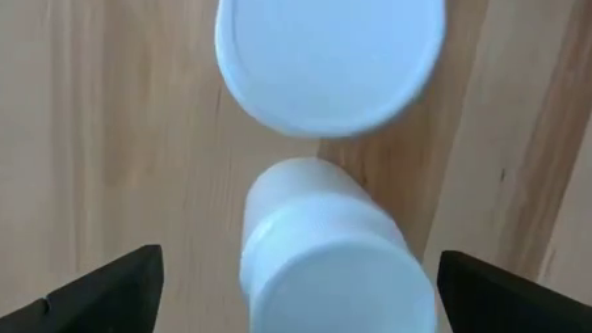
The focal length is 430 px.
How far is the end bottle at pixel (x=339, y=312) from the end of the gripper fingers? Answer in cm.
approximately 3.4 centimetres
